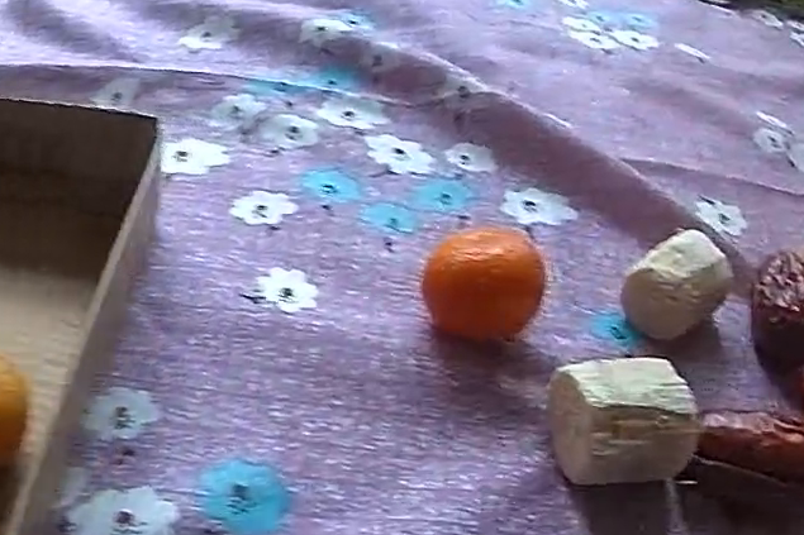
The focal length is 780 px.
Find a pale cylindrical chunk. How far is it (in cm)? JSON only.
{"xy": [627, 423], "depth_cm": 18.6}
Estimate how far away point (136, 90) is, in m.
0.30
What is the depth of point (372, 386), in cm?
21.9
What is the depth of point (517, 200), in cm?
28.5
